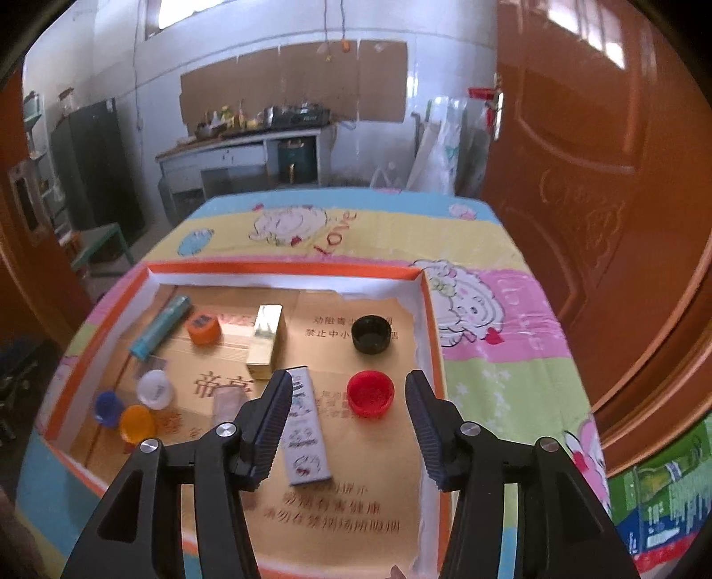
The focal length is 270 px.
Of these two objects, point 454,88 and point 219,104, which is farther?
point 219,104

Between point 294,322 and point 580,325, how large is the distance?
21.63 inches

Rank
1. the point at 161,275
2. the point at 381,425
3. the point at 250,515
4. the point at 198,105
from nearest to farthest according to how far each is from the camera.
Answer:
the point at 250,515 < the point at 381,425 < the point at 161,275 < the point at 198,105

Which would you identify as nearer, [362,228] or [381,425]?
[381,425]

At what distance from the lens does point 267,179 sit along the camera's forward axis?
155.0 centimetres

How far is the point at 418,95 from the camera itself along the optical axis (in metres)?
1.486

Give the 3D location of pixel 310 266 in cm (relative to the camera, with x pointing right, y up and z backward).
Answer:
(-3.5, 3.4, -23.5)

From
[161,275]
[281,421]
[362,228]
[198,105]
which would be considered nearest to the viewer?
[281,421]

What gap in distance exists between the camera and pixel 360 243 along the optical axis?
32.1cm

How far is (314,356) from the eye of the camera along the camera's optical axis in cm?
20.0

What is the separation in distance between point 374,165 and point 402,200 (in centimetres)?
165.1

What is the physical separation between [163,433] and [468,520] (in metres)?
0.197

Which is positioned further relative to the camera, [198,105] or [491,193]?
[198,105]

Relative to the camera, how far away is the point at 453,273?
28.3 centimetres

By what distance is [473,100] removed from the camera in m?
1.401

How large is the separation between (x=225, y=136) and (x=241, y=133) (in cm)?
11.2

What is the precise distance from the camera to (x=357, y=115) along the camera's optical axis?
162.4 cm

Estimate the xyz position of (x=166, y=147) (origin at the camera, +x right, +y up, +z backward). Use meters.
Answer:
(-1.660, 1.425, -1.750)

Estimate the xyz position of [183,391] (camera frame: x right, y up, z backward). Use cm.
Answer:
(-12.6, -6.5, -17.2)

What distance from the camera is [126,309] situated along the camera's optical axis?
21.7cm

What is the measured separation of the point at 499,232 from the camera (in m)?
0.357

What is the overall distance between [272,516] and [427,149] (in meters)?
1.538

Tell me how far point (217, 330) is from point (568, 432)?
0.969 ft
